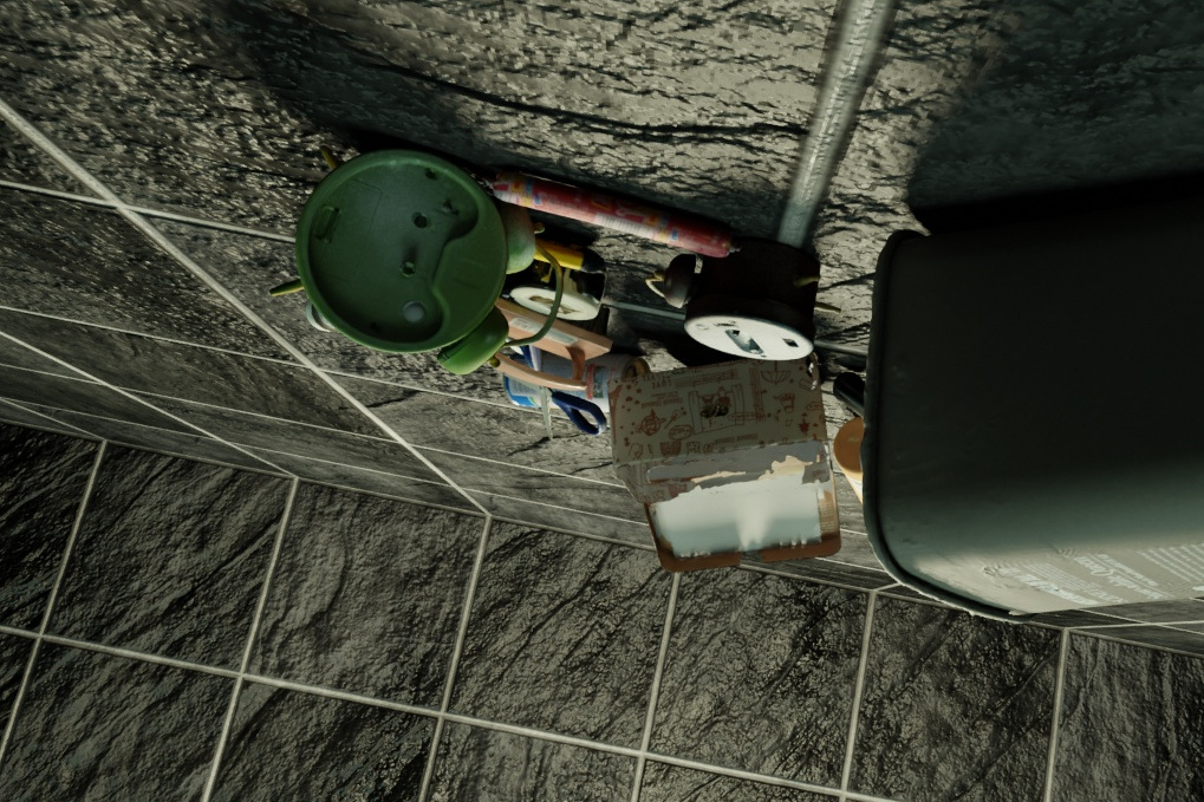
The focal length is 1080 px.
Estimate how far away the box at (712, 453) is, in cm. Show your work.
Edge pixels: (614, 465), (833, 465)
Physical span ~ 19.3 cm
Span in the image = 833 - 614 = 219 px
Depth = focal length * physical span / span in the image = 1080 * 19.3 / 219 = 95.2 cm
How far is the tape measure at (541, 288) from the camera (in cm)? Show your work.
Edge pixels: (505, 285), (602, 300)
Physical span ~ 6.8 cm
Span in the image = sqrt((602 - 505)**2 + (300 - 285)**2) = 98 px
Depth = focal length * physical span / span in the image = 1080 * 6.8 / 98 = 74.9 cm
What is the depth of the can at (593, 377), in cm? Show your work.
Edge pixels: (502, 362), (647, 373)
Physical span ~ 13.2 cm
Span in the image = sqrt((647 - 502)**2 + (373 - 362)**2) = 145 px
Depth = focal length * physical span / span in the image = 1080 * 13.2 / 145 = 98.3 cm
